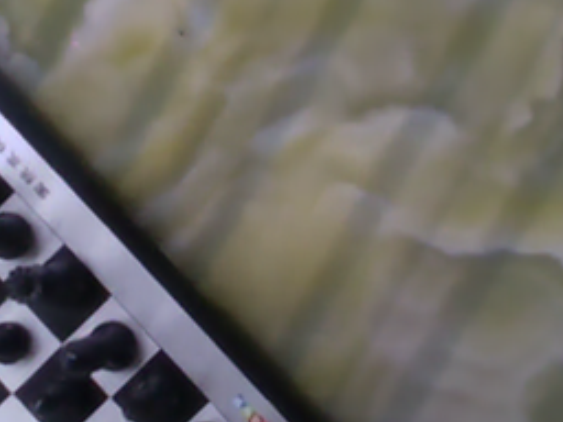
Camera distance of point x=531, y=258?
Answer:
30.4 cm
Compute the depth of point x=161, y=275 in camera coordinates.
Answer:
30.6 cm
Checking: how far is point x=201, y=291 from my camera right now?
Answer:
31.8 cm
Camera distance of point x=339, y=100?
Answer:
31.3 cm
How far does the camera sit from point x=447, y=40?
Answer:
30.8 cm
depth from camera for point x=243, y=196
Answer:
31.7 cm
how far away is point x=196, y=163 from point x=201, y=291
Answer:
4.1 cm
